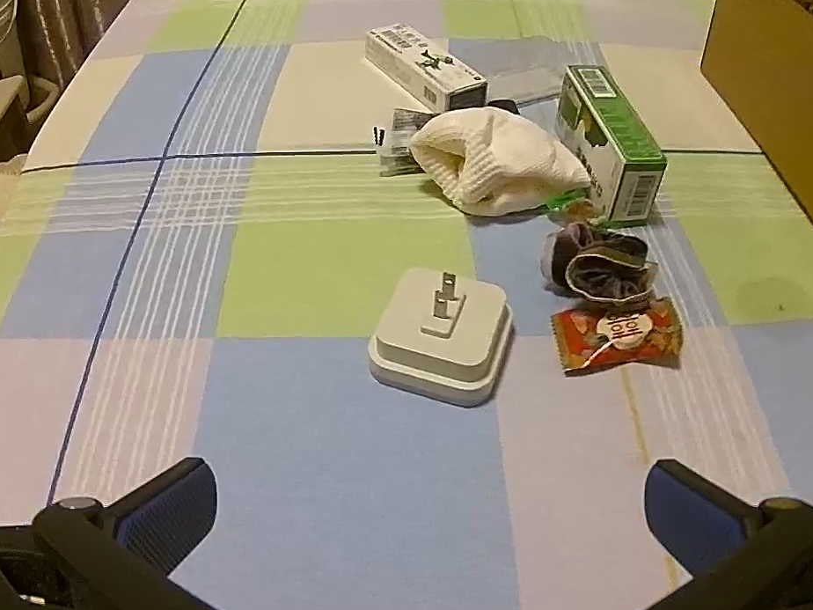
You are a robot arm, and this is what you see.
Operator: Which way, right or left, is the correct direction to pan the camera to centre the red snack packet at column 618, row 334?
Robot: right
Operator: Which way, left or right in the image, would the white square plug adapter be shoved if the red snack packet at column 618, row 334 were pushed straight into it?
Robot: left
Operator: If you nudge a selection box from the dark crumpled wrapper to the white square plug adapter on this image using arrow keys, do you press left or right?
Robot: left
